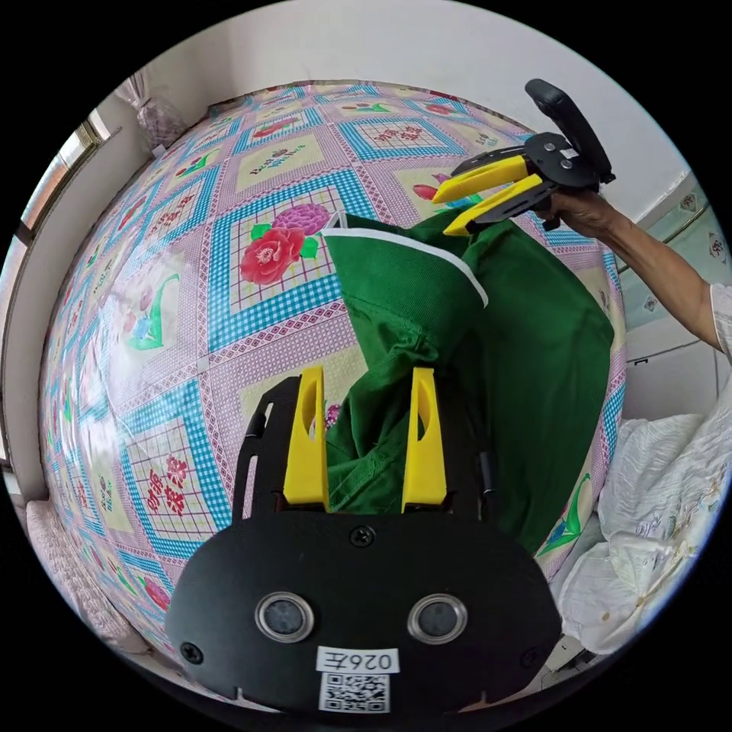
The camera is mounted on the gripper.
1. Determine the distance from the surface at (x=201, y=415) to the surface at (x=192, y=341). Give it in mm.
It comes to 107 millimetres.
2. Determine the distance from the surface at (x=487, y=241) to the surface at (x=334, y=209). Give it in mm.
It comes to 237 millimetres.
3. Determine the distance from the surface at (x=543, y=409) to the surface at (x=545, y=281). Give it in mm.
It comes to 198 millimetres.
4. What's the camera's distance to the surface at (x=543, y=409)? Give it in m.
Estimated at 0.232 metres.
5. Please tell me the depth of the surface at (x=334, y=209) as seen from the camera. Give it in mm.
276 millimetres or so.
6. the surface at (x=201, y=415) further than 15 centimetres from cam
Yep
